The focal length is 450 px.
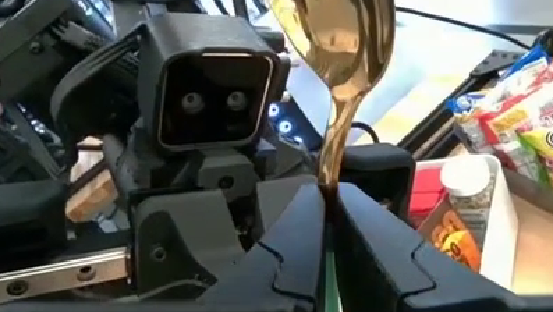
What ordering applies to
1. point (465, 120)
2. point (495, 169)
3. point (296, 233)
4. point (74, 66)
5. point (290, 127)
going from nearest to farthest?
point (296, 233), point (74, 66), point (495, 169), point (465, 120), point (290, 127)

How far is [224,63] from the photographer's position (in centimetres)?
16.6

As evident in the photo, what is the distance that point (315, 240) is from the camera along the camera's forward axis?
0.251 ft

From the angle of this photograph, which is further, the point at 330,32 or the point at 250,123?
the point at 250,123

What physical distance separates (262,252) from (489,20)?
2.803 m

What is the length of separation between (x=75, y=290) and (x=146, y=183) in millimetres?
44

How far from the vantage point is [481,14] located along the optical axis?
8.428 ft

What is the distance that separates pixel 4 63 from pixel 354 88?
0.170m

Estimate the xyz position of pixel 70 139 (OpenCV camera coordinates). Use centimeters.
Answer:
(-9.7, -0.8, 21.7)

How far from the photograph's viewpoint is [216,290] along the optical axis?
0.062 metres

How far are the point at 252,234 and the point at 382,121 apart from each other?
663 mm

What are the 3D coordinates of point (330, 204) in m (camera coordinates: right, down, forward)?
(0.012, 0.010, 0.096)

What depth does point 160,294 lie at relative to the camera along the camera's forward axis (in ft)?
0.502

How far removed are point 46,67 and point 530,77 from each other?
47.6cm

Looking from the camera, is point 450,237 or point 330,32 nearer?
point 330,32

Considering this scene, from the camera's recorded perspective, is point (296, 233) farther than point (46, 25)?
No

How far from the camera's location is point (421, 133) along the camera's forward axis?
2.213 feet

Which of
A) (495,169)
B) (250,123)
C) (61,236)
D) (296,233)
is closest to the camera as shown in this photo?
(296,233)

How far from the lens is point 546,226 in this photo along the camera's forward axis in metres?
0.464

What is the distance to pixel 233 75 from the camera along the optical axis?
0.561ft

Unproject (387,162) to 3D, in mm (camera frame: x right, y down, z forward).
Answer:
(50, 3, 201)

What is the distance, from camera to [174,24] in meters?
0.171

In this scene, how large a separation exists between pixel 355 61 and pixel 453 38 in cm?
266.6
